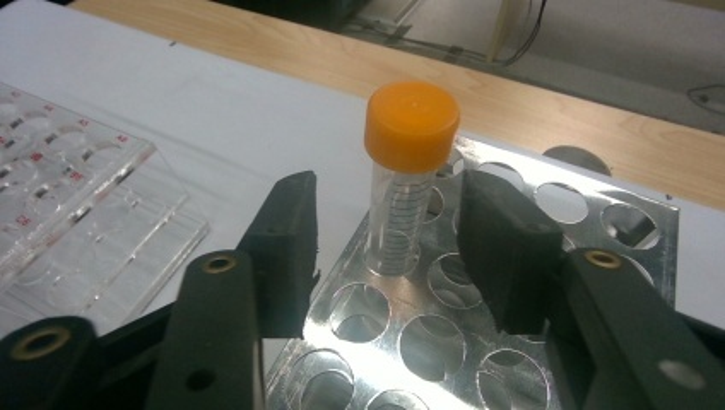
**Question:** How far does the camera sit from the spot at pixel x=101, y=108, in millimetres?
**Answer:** approx. 282 millimetres

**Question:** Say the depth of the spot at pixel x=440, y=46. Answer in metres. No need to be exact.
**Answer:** approx. 1.56 metres

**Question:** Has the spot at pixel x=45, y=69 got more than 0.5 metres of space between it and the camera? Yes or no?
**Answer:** no

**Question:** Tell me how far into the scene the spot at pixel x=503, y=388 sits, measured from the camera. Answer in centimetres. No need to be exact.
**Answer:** approx. 10 centimetres

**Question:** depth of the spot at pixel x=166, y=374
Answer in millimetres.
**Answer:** approx. 49 millimetres

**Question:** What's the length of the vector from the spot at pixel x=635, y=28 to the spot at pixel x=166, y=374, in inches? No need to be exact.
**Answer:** approx. 84 inches

